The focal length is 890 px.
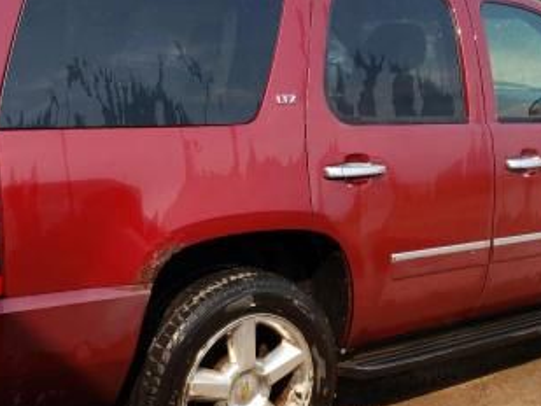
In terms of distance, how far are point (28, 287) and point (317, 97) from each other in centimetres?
120

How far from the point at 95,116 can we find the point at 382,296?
132 cm

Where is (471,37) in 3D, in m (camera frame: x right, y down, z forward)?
(0.83, -0.68, 3.67)

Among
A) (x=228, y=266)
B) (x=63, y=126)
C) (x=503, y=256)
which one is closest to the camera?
(x=63, y=126)

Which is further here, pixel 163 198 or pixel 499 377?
pixel 499 377

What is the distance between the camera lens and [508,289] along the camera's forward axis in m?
3.81

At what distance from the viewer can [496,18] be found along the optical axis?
3.83 m

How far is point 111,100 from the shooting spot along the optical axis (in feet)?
8.86

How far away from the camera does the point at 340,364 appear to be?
131 inches

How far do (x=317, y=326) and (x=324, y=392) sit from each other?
0.86 feet

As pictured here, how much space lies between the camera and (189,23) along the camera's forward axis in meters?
2.92

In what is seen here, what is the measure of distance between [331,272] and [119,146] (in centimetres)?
102

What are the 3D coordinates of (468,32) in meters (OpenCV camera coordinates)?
(0.82, -0.70, 3.66)

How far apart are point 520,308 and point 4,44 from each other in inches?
101

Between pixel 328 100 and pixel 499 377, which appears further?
pixel 499 377

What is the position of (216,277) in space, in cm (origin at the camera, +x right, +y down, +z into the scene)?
(-18, 25, 299)

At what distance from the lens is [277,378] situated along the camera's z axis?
3102 mm

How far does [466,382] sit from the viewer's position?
13.8 feet

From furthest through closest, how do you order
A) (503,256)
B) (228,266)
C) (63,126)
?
(503,256) → (228,266) → (63,126)

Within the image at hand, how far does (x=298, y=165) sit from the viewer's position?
9.94ft

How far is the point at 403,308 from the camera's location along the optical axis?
345cm

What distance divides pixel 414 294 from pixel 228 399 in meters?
0.89

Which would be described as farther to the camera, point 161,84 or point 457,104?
point 457,104
